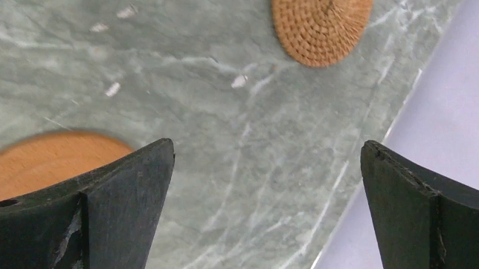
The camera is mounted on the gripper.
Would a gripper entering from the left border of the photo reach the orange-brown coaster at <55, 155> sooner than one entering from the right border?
yes
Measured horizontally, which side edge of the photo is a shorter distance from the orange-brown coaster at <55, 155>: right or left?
left
